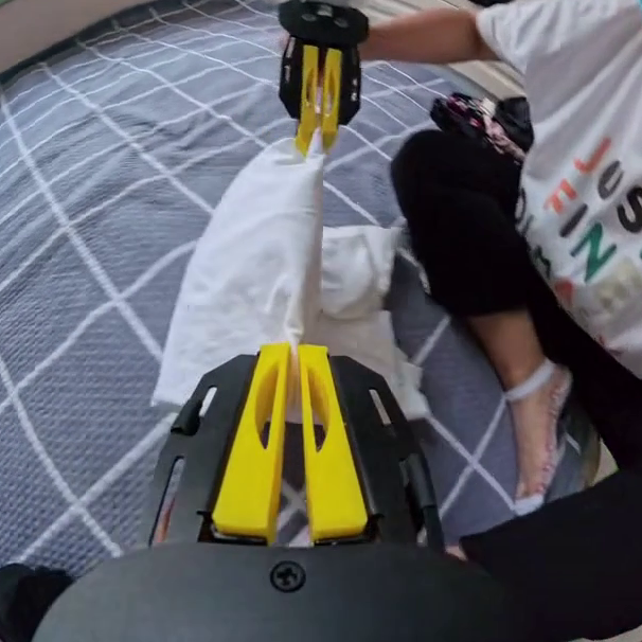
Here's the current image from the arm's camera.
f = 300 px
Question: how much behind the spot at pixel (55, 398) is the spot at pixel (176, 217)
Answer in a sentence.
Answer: The distance from the camera to the spot at pixel (176, 217) exceeds that to the spot at pixel (55, 398) by 14.9 cm.

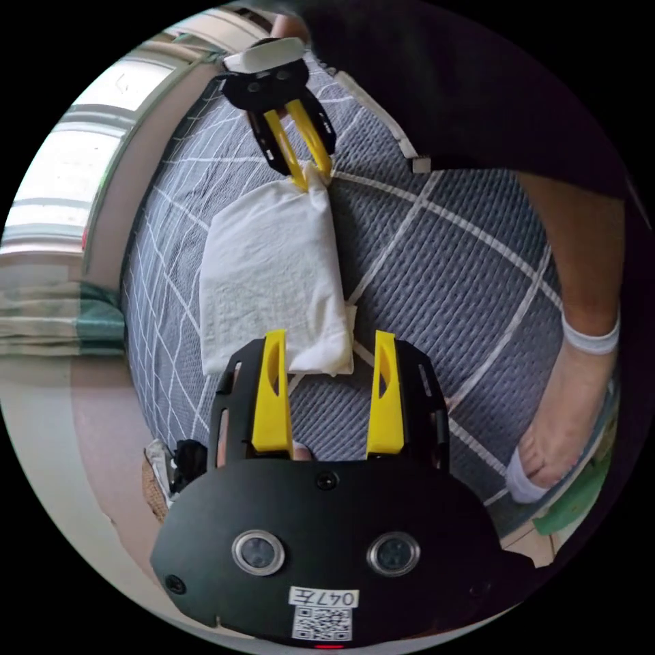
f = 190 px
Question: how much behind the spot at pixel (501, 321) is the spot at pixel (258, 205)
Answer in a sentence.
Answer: The distance from the camera to the spot at pixel (258, 205) exceeds that to the spot at pixel (501, 321) by 8.5 cm.

